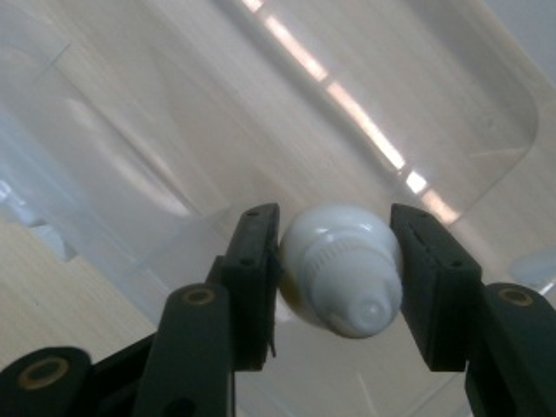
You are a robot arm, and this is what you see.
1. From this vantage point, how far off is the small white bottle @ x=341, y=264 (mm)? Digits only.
77
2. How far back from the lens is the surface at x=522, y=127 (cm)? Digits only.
20.2
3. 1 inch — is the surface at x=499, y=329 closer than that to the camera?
nope
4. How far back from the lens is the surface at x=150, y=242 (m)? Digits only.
0.216
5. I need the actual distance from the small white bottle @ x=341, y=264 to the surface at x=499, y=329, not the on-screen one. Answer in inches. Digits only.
1.2
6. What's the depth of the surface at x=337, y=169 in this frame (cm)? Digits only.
20.8
